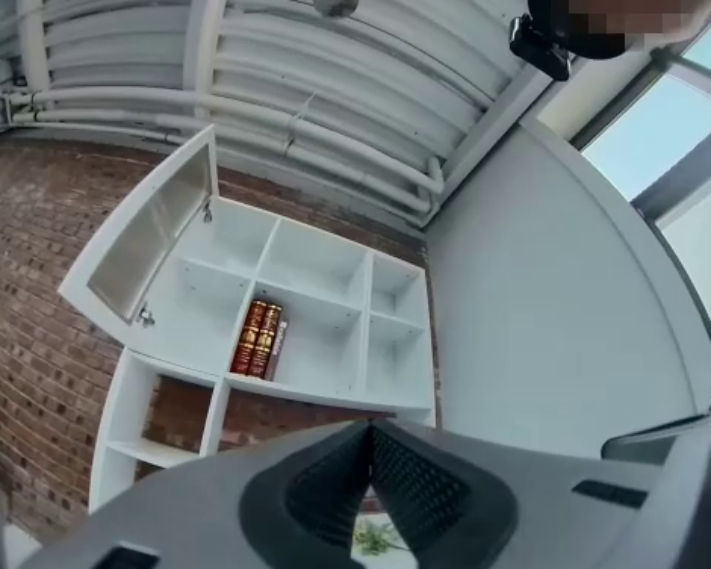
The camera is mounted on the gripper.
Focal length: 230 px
1. Who's closer to the camera, the point at x=354, y=380 or the point at x=395, y=492?
The point at x=395, y=492
2. Say whether the point at x=384, y=232 is located less than 1 m from the camera that shot this.
No
3. Estimate the distance from the camera to the point at x=350, y=159. [meters] Round it.
1.5 m
4. Say the depth of the point at x=478, y=244. [meters] Round it.
1.2 m
